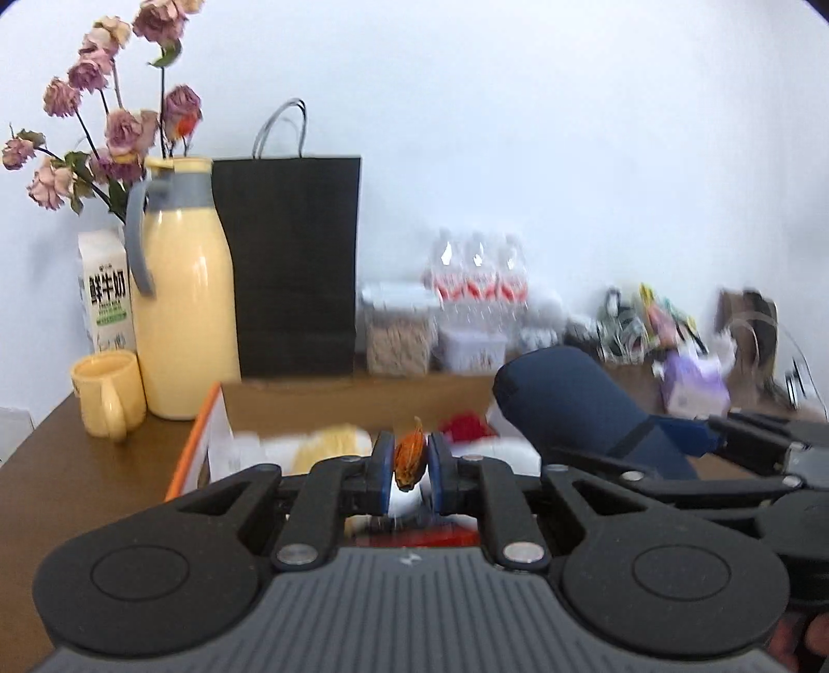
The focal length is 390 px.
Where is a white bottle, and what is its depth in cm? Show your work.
Position in the image: (513, 288)
Endpoints: (512, 234), (512, 303)
Size in pixels = 303 - 234 = 69 px
Physical size: about 12.8 cm
Depth = focal length * physical size / size in pixels = 390 * 12.8 / 69 = 72.3 cm
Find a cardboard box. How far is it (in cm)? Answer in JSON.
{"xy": [280, 407], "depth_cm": 39.5}
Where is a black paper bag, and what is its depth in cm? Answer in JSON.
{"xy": [289, 214], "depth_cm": 51.1}
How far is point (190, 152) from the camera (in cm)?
52.8
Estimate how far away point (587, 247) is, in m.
0.748
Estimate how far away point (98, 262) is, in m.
0.397
